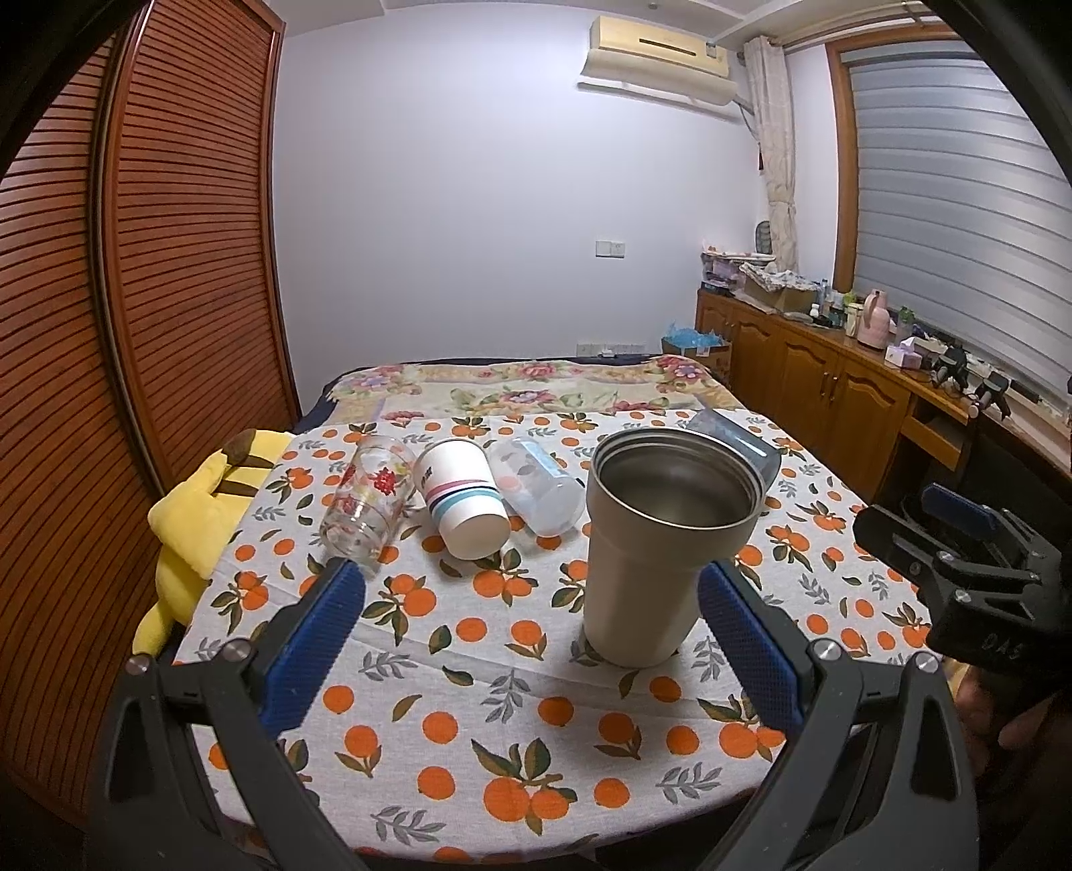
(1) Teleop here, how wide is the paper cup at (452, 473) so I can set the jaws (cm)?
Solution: Measured across, the paper cup at (452, 473) comes to 5.5 cm.
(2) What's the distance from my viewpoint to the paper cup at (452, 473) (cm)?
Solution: Seen from the camera, the paper cup at (452, 473) lies at a depth of 31.9 cm.
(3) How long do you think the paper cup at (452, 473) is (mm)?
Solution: The maximum extent of the paper cup at (452, 473) is roughly 100 mm.
